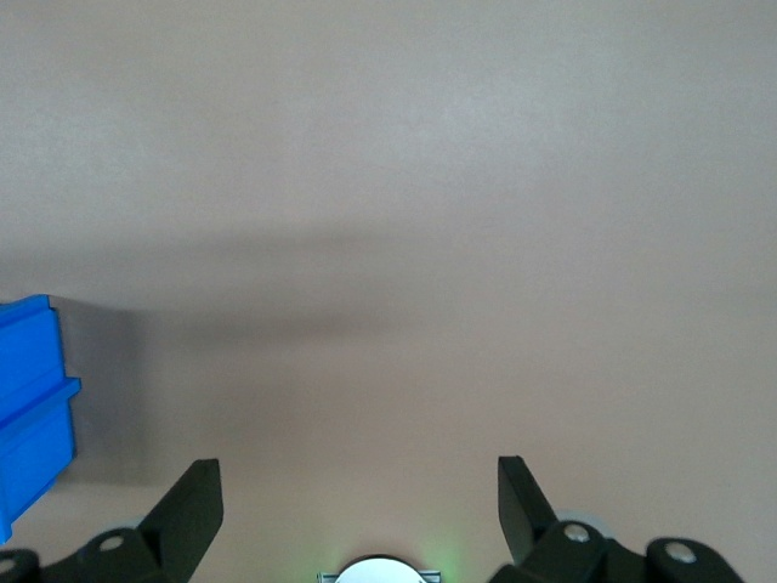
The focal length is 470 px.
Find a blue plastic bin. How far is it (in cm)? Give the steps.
Location: (37, 389)
Edges: (40, 295), (40, 497)
Apparent size = 497 − 295 = 202 px
Real size ≈ 25.2 cm
Depth = focal length × real size / apparent size = 470 × 25.2 / 202 = 58.6 cm
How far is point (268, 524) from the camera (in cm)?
68.9
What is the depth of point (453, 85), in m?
0.536
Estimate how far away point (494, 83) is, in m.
0.535
